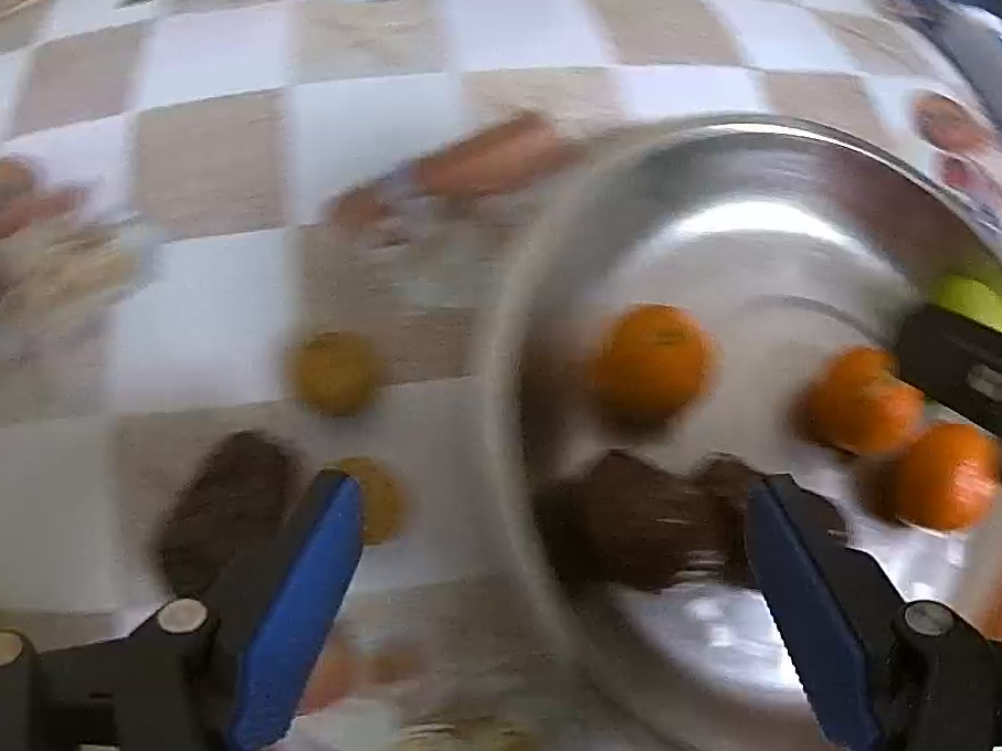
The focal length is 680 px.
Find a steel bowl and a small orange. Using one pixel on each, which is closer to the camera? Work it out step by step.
Steel bowl: pixel (784, 233), depth ≈ 25.3 cm
Small orange: pixel (655, 362), depth ≈ 19.1 cm
Depths: 19.1 < 25.3
Closer to the camera: small orange
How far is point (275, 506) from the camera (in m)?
0.16
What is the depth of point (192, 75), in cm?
23.8
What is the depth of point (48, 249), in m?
0.20
